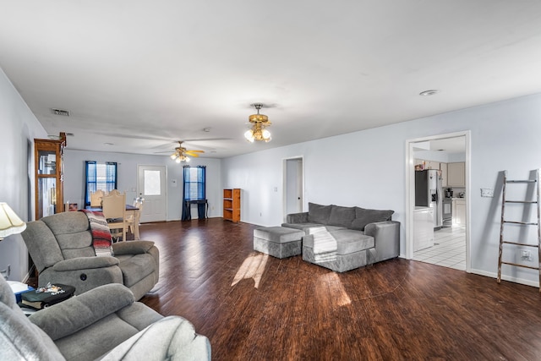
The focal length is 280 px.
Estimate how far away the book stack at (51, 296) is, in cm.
195.0
